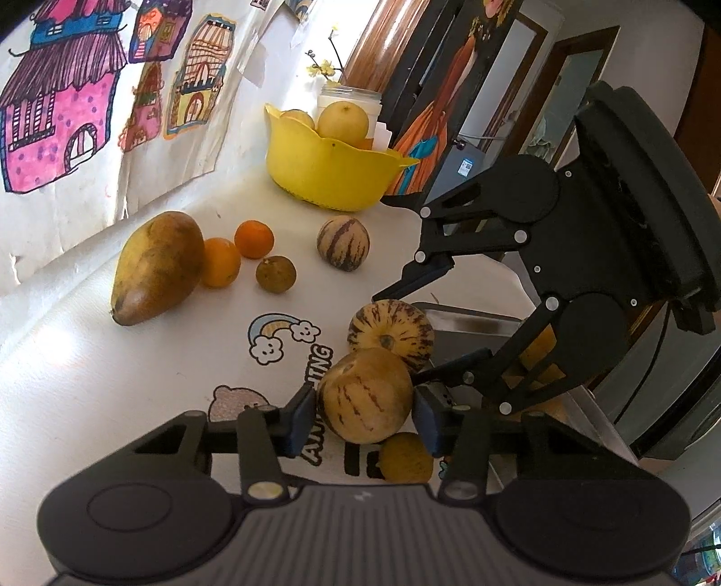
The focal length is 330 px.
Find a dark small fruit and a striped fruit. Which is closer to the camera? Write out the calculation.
Dark small fruit: at (276, 273), depth ≈ 22.5 cm
Striped fruit: at (344, 240), depth ≈ 28.7 cm
Depths: 22.5 < 28.7
Closer: dark small fruit
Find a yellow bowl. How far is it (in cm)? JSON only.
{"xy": [329, 173], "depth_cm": 35.4}
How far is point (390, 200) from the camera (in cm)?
105.8
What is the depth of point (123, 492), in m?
0.046
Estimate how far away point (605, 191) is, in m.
0.123
